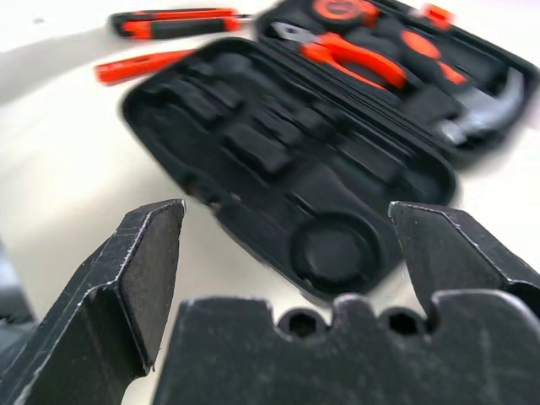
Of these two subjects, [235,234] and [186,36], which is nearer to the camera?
[235,234]

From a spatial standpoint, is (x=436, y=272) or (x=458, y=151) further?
(x=458, y=151)

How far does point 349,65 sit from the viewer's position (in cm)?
30.3

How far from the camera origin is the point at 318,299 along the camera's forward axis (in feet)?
0.619

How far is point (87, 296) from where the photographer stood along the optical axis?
0.186 feet

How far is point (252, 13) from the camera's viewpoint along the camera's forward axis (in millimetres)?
369

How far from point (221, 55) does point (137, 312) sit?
28.9cm

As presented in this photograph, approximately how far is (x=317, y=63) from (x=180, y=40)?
159 mm

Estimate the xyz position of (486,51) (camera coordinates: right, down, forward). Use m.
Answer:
(0.197, -0.135, 0.298)

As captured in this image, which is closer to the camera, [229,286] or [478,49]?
[229,286]

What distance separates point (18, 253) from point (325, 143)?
0.766ft

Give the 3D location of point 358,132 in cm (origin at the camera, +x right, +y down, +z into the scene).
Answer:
(7.1, -5.3, 26.2)

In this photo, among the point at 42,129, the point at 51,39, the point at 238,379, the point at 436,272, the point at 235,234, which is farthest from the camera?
the point at 51,39

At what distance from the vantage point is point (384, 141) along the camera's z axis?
251 millimetres

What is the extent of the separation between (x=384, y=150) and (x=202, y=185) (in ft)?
0.455

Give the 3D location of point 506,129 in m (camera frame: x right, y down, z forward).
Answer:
(0.182, -0.054, 0.251)

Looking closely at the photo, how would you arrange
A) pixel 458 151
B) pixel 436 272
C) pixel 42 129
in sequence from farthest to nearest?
pixel 42 129
pixel 458 151
pixel 436 272

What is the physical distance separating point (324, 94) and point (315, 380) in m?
0.261

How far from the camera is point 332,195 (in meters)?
0.225

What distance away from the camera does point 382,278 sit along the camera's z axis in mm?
189

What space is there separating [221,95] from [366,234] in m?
0.170

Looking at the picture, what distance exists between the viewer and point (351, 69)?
300 millimetres

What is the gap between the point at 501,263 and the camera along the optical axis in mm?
62
